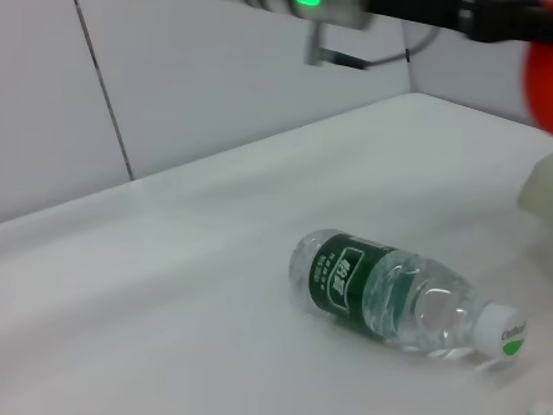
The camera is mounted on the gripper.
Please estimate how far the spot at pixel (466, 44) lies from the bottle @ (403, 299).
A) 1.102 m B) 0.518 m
B

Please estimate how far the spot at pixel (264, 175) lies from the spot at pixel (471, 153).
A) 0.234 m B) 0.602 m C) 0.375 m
A

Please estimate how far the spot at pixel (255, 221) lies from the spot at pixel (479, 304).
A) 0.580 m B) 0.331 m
B

